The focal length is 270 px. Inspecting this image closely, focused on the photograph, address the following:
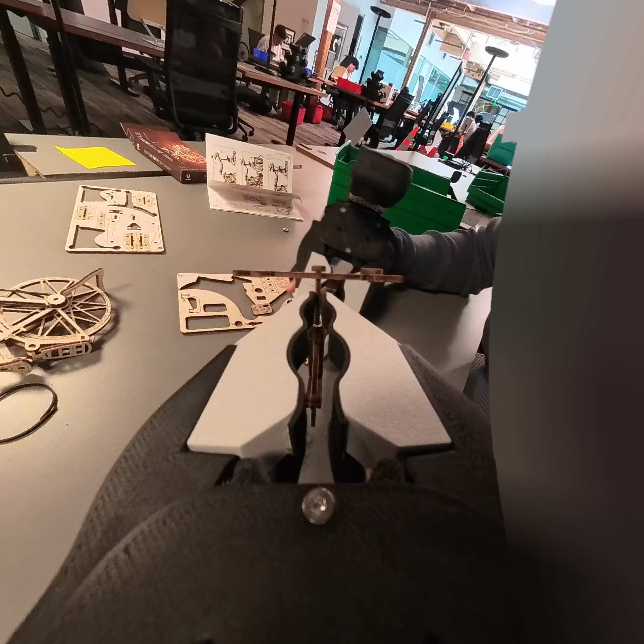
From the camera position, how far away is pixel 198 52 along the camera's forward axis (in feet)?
5.344

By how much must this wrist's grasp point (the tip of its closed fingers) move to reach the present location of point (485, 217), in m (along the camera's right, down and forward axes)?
(0.584, -0.359, 0.813)

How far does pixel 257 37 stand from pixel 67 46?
418.7 cm

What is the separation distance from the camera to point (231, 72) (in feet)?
5.982

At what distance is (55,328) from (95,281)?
68mm

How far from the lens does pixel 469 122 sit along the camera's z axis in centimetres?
467.0

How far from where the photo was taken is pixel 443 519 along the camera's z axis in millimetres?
49

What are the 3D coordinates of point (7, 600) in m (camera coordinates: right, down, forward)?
(-0.144, 0.128, 0.124)

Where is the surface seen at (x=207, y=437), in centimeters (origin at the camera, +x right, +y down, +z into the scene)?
(-2.8, 2.8, 6.6)

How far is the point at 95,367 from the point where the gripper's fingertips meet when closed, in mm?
192

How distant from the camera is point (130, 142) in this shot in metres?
0.543

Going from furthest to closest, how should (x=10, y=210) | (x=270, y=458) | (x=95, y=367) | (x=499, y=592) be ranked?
1. (x=10, y=210)
2. (x=95, y=367)
3. (x=270, y=458)
4. (x=499, y=592)

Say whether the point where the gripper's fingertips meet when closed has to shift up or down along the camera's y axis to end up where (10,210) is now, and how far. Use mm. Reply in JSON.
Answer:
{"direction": "up", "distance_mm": 112}

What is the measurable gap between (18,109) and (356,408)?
352.9cm

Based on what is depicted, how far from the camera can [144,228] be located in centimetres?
34.9

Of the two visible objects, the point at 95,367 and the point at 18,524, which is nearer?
the point at 18,524

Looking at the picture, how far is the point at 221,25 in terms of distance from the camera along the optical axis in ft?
5.243

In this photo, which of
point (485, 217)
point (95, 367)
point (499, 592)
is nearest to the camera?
point (499, 592)

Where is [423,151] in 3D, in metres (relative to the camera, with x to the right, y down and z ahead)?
(1.591, -2.672, 4.224)

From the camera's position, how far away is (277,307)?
31.9 centimetres

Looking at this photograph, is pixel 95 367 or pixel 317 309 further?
pixel 95 367

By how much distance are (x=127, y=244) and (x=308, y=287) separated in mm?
230

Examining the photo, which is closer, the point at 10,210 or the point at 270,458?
the point at 270,458

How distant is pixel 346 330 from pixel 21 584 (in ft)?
0.643

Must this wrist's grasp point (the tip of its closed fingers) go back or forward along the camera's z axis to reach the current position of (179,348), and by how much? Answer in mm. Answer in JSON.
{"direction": "forward", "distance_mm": 91}

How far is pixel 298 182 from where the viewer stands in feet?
2.150

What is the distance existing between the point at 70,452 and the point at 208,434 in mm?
173
